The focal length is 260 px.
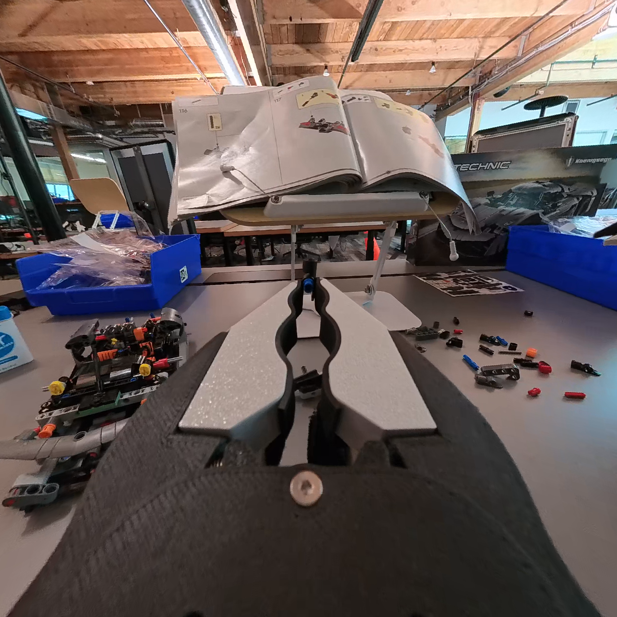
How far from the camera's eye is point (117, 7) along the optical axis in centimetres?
334.6

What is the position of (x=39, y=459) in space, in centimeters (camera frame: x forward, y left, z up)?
(16.3, 17.0, -9.5)

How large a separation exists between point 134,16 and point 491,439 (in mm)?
5616

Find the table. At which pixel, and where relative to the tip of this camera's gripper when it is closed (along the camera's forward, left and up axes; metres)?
[553,450], offset (0.040, -0.181, -0.120)

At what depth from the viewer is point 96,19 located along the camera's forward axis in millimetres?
3392

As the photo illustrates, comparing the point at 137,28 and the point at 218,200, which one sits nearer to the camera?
the point at 218,200

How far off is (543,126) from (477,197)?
0.423 meters

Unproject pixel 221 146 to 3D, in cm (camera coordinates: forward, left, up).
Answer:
(34.8, 11.6, 21.7)

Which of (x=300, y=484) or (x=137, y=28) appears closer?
(x=300, y=484)

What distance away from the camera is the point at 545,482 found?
170 millimetres

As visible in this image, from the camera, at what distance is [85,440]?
6.76 inches

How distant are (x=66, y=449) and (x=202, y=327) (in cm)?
24.0

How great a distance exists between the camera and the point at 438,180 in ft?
1.047

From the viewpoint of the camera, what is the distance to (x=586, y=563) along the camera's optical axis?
133 millimetres

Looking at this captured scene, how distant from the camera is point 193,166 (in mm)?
340

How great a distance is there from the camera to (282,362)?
8.2 cm

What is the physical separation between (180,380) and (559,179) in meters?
0.839

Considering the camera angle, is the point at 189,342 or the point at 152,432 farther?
the point at 189,342
